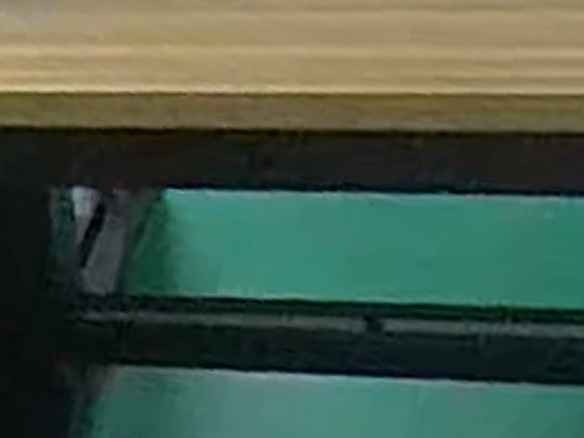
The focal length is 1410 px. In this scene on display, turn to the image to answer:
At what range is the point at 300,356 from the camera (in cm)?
180.1

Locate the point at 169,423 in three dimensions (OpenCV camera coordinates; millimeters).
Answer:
(-155, 261, 1788)

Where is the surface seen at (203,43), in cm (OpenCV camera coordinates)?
(-5.9, -11.6, 94.2)

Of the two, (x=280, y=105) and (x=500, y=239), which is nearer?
(x=280, y=105)

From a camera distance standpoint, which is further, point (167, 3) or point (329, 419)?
point (329, 419)

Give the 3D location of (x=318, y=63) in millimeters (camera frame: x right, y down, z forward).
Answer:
(16, -99, 918)

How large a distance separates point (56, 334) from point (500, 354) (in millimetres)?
560

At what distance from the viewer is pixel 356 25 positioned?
95.2cm

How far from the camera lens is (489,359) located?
5.931ft

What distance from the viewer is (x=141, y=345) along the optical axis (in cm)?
181.0

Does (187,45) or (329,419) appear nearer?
(187,45)

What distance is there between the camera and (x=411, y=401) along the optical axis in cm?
183.8

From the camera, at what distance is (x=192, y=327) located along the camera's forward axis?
180.4cm

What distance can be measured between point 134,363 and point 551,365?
0.527 meters

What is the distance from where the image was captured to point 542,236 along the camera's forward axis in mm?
1830

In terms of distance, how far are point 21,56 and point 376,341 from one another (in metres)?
0.925

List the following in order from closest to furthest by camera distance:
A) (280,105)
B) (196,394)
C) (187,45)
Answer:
1. (280,105)
2. (187,45)
3. (196,394)

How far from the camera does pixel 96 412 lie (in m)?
1.783

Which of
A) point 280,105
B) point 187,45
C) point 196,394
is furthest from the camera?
point 196,394

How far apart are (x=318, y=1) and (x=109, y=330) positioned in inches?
36.23

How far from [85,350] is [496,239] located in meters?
0.549

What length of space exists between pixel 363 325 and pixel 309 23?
2.812 feet

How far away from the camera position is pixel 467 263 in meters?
1.861
